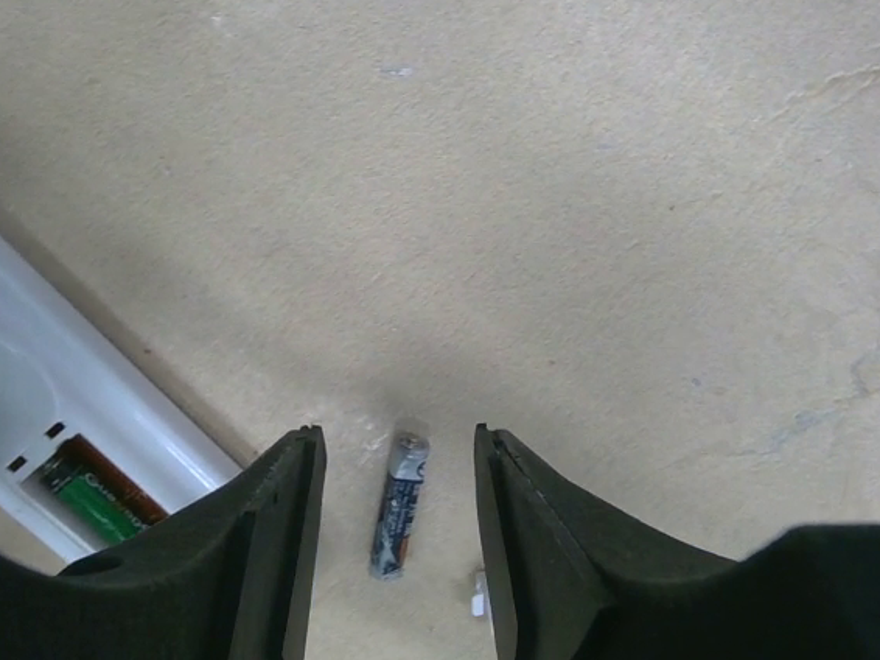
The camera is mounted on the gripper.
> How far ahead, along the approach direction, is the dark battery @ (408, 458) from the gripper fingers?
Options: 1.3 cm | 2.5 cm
1.3 cm
